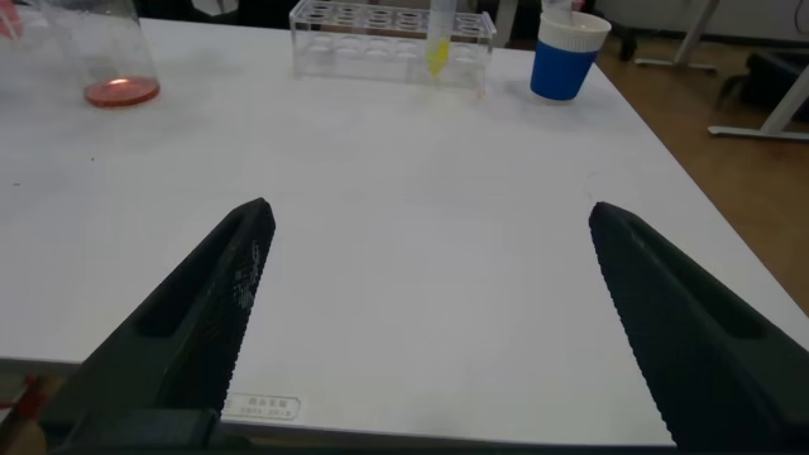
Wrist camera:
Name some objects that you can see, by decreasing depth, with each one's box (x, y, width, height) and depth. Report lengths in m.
1. plastic test tube: [426, 0, 30, 77]; 0.471 m
2. blue and white paper cup: [531, 11, 81, 90]; 0.455 m
3. glass beaker with red liquid: [43, 0, 118, 107]; 0.381 m

